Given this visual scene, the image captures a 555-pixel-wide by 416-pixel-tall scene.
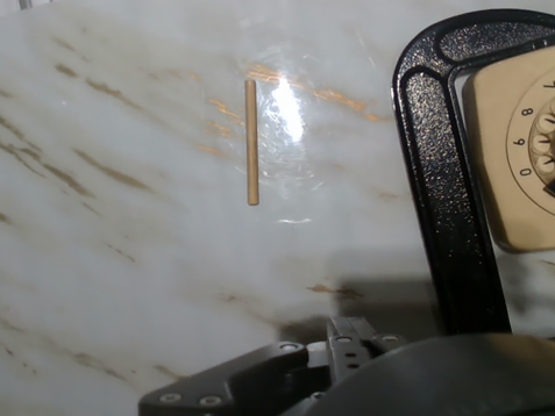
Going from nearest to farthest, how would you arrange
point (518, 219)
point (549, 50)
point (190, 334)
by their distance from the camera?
point (549, 50), point (518, 219), point (190, 334)

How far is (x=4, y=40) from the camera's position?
43.9 centimetres

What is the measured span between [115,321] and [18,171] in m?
0.15

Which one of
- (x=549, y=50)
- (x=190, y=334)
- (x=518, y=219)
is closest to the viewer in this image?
(x=549, y=50)

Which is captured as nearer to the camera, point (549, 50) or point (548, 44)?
point (549, 50)

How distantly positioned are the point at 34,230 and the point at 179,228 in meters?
0.13

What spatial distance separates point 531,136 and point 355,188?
130mm

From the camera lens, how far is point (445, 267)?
0.42 m

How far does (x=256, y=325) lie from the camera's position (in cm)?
43.8

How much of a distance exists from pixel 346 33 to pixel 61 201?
0.901 ft

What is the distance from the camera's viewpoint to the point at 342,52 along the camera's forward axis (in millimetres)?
425

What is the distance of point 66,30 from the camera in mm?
436

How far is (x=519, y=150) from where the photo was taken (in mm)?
372

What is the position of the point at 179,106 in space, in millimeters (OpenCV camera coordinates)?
(-81, -84, 434)

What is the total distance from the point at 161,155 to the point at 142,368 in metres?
0.18

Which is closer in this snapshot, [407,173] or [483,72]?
[483,72]

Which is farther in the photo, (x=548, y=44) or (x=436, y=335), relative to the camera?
(x=436, y=335)

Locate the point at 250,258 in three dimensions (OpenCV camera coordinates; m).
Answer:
(-0.022, 0.042, 0.436)

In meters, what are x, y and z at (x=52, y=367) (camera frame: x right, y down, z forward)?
(-0.194, 0.138, 0.449)

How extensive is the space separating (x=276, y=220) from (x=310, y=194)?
3.5 centimetres

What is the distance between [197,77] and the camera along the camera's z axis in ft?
1.42

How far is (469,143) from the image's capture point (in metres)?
0.41

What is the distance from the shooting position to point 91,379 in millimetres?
447
